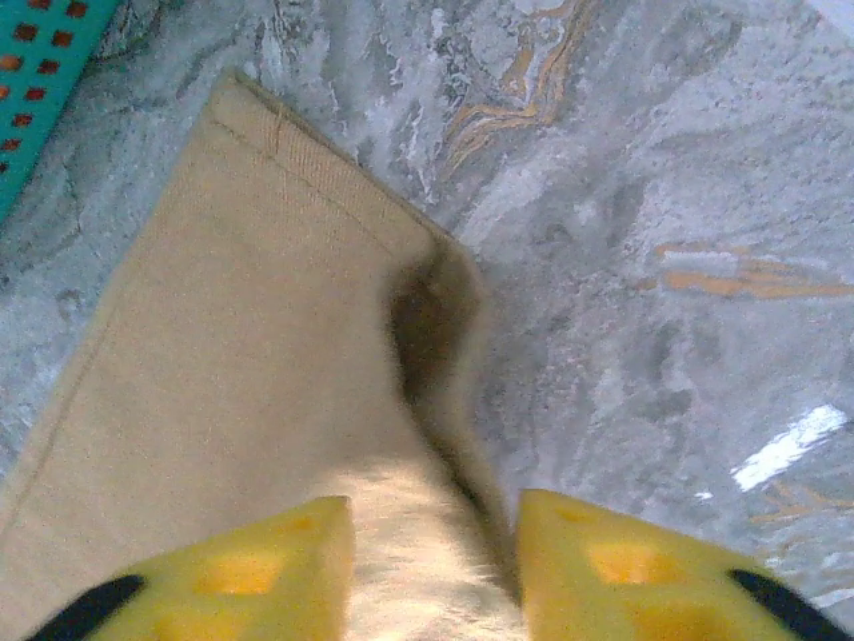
Question: fingertips to the tan cloth at (286, 333) under 0.2 m? (yes/no)
Answer: Yes.

Question: How far is it from the fingertips to the basket at (48, 36)? Tell me briefly.
Answer: Right now, the basket at (48, 36) is 0.178 m from the gripper tips.

